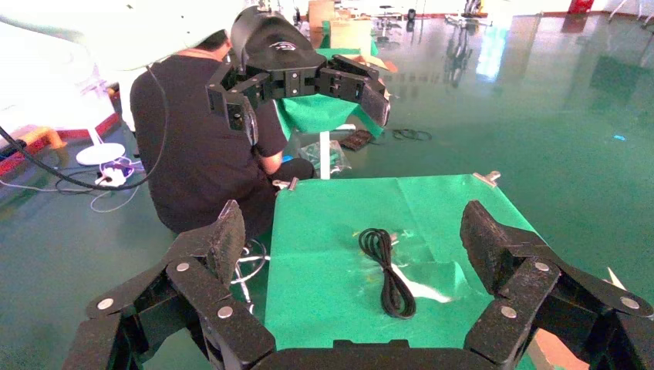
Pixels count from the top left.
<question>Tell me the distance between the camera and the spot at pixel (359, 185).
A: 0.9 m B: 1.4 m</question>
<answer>A</answer>
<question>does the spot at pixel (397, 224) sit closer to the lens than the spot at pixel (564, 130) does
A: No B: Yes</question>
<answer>B</answer>
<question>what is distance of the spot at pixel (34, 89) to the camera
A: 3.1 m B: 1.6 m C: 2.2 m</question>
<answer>C</answer>
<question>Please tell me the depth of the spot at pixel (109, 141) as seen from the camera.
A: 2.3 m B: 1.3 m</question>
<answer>A</answer>
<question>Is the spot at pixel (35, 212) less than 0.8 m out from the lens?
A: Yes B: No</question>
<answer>B</answer>
